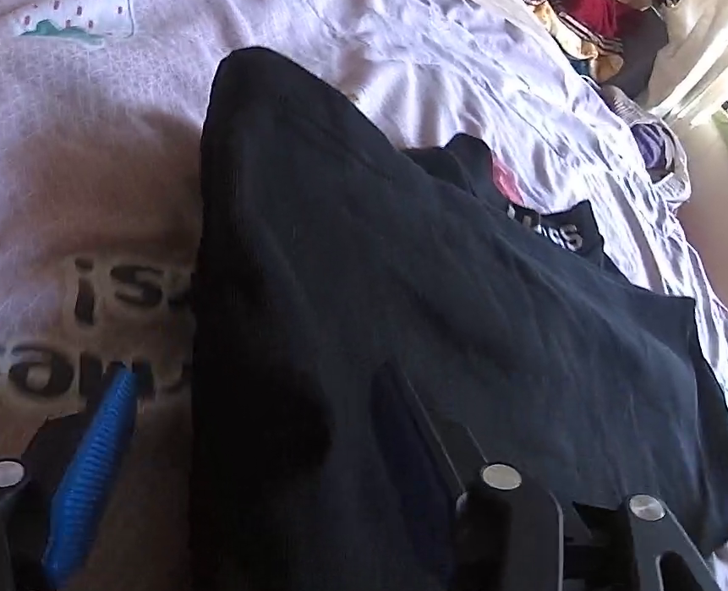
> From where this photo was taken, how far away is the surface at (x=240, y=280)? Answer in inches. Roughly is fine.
5 in
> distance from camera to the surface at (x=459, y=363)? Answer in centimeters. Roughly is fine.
18 cm
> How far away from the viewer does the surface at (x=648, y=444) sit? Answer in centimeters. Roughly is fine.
25 cm
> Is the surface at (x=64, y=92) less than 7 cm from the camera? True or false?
false
